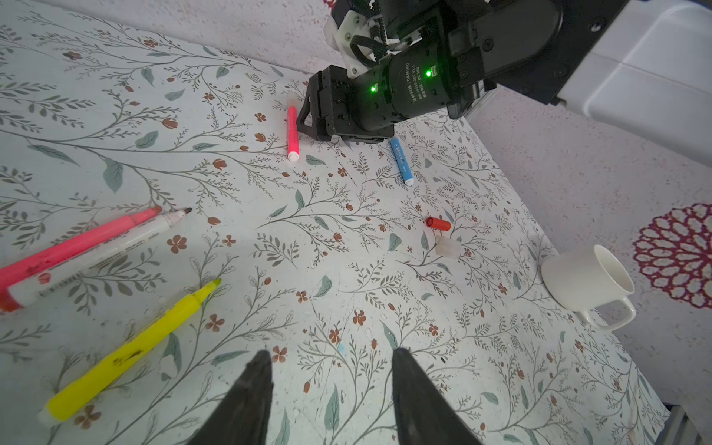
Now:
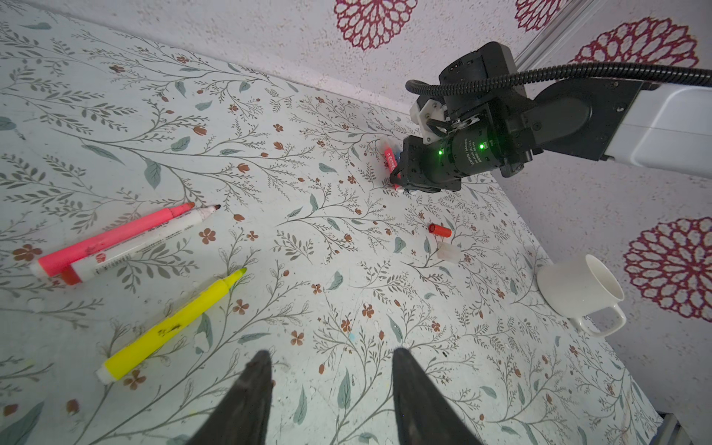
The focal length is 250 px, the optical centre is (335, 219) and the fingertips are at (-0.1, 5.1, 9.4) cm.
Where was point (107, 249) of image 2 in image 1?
[53, 268]
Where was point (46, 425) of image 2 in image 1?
out of view
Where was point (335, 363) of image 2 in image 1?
[322, 379]
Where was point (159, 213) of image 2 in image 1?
[118, 220]
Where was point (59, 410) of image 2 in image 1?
out of view
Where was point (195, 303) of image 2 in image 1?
[161, 323]
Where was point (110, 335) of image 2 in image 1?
[59, 366]
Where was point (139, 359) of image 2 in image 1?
[93, 392]
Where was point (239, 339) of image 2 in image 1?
[212, 360]
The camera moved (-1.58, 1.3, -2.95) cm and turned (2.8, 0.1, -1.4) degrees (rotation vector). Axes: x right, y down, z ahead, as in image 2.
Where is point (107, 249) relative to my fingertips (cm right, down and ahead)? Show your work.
Same point in image 1: (53, 268)
Lens distortion: small
With the camera's turn undone = (53, 268) rotated by (-2.8, -0.1, 1.4) degrees = (48, 274)
Shift in x = 48 - 107 = -59 px
Pixels from centre = 48 - 335 = -287 px
Depth = (focal length * move right - pixels from centre * move ahead) / shift = (250 * (-1.58) - (-287) * (-2.95)) / (-59) = (-395 - 846.65) / (-59) = -1241.65 / (-59) = 21.0 cm
Right of the camera = (x - centre x) * depth / focal length = (107 - 335) * 21.0 / 250 = -19.2 cm
Down from the camera = (y - centre y) * depth / focal length = (249 - 219) * 21.0 / 250 = 2.5 cm
Offset = (right, down, depth) - fingertips = (-19.2, 2.5, 21.0) - (-0.1, 5.1, 9.4) = (-19.1, -2.6, 11.6) cm
Between the fingers? no
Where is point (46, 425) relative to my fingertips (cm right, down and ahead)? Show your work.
Same point in image 1: out of view, so can't triangulate
Estimated depth: about 15.7 cm
Right of the camera: about -18.3 cm
Down from the camera: about 12.3 cm
Offset = (right, down, depth) - fingertips = (-18.3, 12.3, 15.7) - (-0.1, 5.1, 9.4) = (-18.2, 7.2, 6.3) cm
Between the fingers? no
